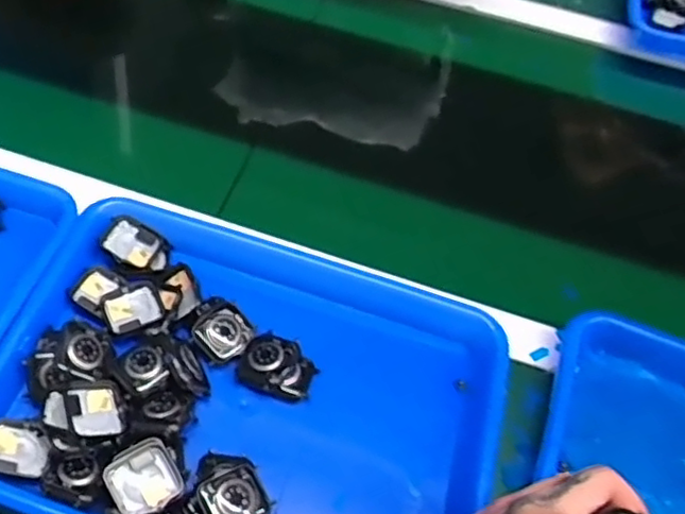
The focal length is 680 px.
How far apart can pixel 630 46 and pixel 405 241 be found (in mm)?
303

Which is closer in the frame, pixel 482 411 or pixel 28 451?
pixel 28 451

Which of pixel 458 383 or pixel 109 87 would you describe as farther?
pixel 109 87

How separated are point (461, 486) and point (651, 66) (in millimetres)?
553

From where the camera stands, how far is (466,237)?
2.330ft

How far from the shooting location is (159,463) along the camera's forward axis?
0.396 meters

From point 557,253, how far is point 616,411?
173 mm

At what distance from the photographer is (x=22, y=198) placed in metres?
0.507

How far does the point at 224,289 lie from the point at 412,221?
0.304 m

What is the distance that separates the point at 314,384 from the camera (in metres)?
0.474

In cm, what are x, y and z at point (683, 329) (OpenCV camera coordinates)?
(28.4, 6.7, 63.8)

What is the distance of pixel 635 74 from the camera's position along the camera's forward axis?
80.5 centimetres

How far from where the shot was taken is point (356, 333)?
503 mm

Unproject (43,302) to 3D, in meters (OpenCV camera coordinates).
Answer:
(-0.215, 0.032, 0.455)

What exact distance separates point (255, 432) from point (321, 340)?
0.298 feet

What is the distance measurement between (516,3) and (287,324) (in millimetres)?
490

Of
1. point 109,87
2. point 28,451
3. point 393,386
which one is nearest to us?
point 28,451

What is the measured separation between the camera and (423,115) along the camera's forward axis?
94.5 cm

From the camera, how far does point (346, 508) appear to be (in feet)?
1.413

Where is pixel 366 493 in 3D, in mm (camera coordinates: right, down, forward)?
(14, 156, 440)

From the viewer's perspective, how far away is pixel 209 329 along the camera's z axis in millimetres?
474

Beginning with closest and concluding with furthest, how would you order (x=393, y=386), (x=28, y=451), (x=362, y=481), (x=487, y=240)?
1. (x=28, y=451)
2. (x=362, y=481)
3. (x=393, y=386)
4. (x=487, y=240)

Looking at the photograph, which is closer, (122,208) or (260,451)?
(260,451)
